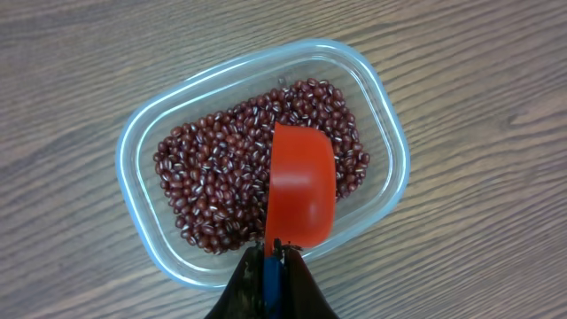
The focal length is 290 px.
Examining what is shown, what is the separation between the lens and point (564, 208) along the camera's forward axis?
10.05 inches

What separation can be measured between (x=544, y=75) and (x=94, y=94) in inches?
15.50

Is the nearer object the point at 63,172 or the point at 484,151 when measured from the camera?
the point at 63,172

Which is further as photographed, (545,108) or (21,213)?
(545,108)

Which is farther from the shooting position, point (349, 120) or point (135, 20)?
point (135, 20)

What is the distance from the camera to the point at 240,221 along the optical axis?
192 millimetres

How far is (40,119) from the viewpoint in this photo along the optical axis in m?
0.22

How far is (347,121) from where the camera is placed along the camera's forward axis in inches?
7.89

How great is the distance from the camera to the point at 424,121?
24.9 centimetres

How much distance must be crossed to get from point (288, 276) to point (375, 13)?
0.828ft

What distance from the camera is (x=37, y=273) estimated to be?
0.21 m

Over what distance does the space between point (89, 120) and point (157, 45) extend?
7.9cm

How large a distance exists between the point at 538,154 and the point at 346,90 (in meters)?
0.20

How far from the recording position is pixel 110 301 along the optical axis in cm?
21.6

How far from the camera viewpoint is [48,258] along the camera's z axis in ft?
0.70

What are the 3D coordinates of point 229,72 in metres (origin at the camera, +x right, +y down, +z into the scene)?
(-0.030, -0.049, 0.163)

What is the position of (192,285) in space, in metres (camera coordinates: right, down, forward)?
(-0.047, 0.067, 0.151)
